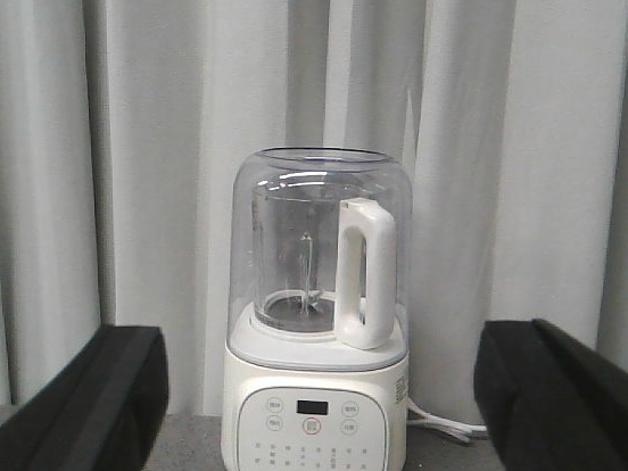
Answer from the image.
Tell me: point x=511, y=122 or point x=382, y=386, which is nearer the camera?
Looks like point x=382, y=386.

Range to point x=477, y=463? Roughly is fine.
69 cm or so.

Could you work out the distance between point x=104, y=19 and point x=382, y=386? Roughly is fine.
It's about 54 cm.

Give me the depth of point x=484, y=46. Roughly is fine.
Depth: 67 cm.

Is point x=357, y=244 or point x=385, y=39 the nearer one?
Pretty sure it's point x=357, y=244.

